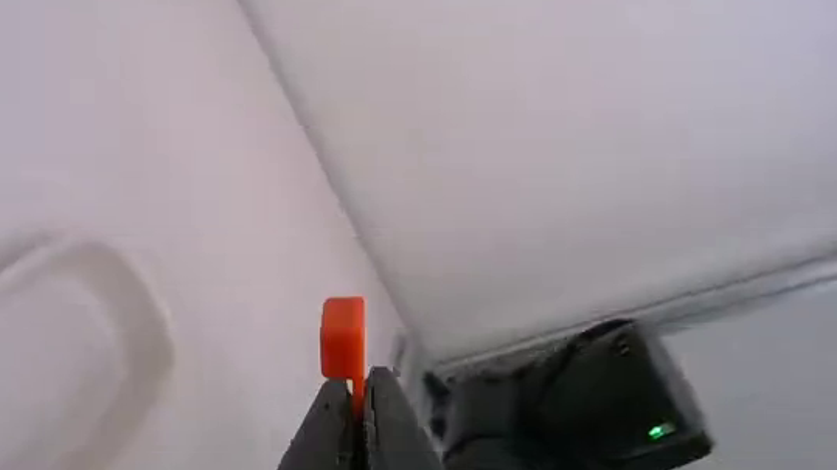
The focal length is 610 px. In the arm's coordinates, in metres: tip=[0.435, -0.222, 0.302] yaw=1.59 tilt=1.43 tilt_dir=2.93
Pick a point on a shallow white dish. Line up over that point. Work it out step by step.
Shallow white dish: at (34, 380)
Where the gripper would land: below the image
Error right in the image ≈ 0.118 m
Error up in the image ≈ 0.165 m
Image right, in the arm's axes = (cos(yaw), sin(yaw)) = (cos(1.59), sin(1.59)) = (-0.019, 1.000)
Image up, in the arm's axes = (-sin(yaw), cos(yaw)) = (-1.000, -0.019)
Move = error right * image right + error up * image up = 0.118 * (-0.019, 1.000) + 0.165 * (-1.000, -0.019) = (-0.167, 0.115) m
Goal = tip + move = (0.435, -0.222) + (-0.167, 0.115) = (0.268, -0.107) m
Distance to move = sqrt((-0.167)^2 + 0.115^2) = 0.203 m
Already lined up (within 0.02 m)? 0.203 >= 0.02, so no
